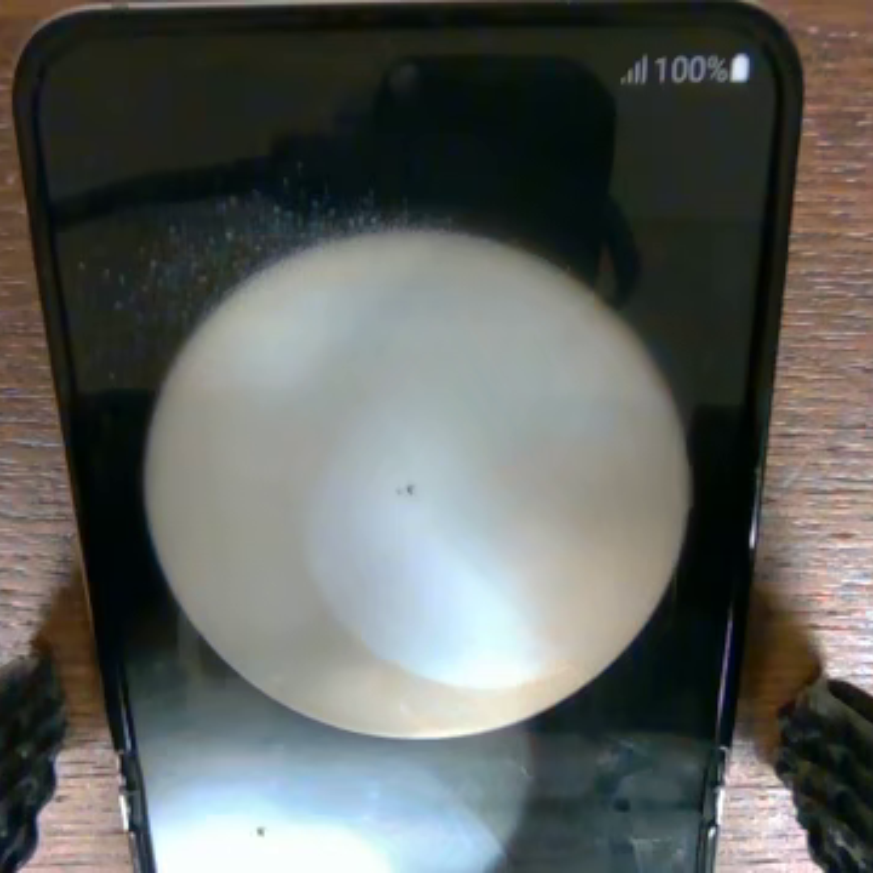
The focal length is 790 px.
### is the phone seen at (248, 132) on the gripper's right side
no

### remaining gripper advance to the phone seen at (248, 132) (inches)?
0.3

### For the phone seen at (248, 132), give the up-or-down offset from the gripper's boresight in the wrist image. Give it in inches. Count down as positive.
-2.6

